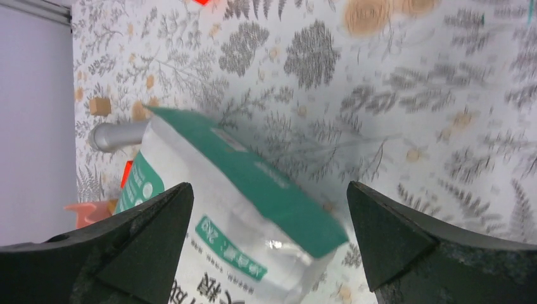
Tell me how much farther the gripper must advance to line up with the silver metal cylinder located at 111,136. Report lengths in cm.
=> 20.3
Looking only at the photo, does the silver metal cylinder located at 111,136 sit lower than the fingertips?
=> no
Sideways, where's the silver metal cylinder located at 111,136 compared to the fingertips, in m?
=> left by 0.242
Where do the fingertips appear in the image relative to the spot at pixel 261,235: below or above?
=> above
